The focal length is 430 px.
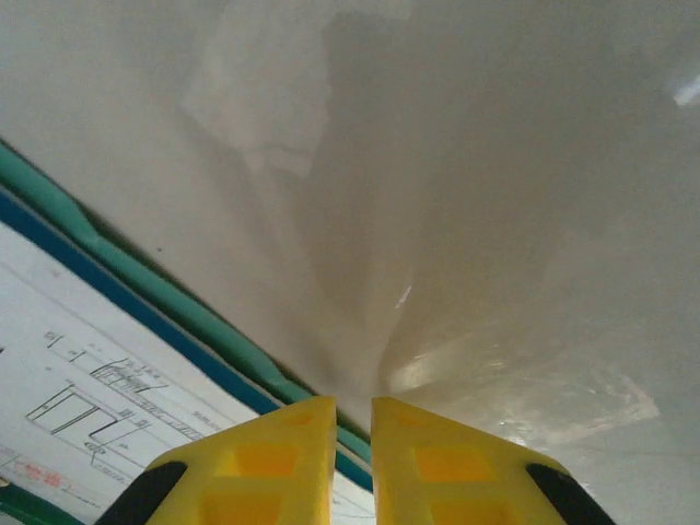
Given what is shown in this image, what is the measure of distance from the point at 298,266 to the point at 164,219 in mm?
24

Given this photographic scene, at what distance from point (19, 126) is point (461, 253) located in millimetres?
74

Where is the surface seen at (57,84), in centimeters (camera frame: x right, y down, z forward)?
(-4.3, -2.6, 6.2)

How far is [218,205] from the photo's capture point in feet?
0.226

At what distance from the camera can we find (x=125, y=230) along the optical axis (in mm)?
76

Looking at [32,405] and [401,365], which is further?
[32,405]

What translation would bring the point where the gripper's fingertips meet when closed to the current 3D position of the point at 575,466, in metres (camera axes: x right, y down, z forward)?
(0.050, 0.013, 0.003)

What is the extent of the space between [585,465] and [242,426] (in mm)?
76

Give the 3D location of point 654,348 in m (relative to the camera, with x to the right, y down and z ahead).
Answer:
(0.050, 0.014, 0.069)

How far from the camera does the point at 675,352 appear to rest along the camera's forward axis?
68 mm

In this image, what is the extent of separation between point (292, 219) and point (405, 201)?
18 mm

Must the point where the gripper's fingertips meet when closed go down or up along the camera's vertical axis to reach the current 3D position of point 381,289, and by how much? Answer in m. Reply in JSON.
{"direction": "up", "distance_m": 0.029}

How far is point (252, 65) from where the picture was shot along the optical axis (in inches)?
2.12

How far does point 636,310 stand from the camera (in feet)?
0.212

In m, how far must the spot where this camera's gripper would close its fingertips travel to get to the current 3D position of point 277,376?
0.019

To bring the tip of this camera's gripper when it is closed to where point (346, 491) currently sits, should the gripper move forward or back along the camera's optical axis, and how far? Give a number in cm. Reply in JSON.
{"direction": "forward", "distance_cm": 3.1}

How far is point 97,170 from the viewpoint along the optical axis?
71 millimetres

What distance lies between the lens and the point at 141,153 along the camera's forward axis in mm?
67

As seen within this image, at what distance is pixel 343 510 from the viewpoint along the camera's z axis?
13.5cm

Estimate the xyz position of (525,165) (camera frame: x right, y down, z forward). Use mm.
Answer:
(23, -12, 54)

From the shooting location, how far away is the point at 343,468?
0.110 m

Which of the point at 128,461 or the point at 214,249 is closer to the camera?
the point at 214,249

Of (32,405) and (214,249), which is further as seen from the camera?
(32,405)

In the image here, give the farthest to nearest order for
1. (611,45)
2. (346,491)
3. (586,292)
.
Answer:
1. (346,491)
2. (586,292)
3. (611,45)

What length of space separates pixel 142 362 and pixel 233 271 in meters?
0.041

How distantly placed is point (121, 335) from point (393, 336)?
0.060m

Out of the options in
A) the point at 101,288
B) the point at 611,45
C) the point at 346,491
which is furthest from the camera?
the point at 346,491
